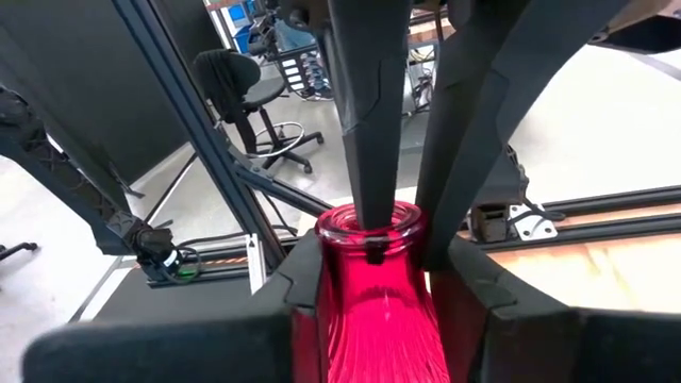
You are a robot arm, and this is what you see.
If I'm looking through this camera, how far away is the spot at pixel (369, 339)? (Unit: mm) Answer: 88 millimetres
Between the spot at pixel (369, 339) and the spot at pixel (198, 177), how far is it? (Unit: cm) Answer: 291.5 centimetres
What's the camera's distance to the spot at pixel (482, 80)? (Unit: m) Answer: 0.078 metres
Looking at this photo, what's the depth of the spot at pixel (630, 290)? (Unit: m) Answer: 0.433 metres
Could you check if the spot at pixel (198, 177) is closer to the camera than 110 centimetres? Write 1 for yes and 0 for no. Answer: 0
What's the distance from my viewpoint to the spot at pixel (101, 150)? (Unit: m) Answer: 2.638 metres
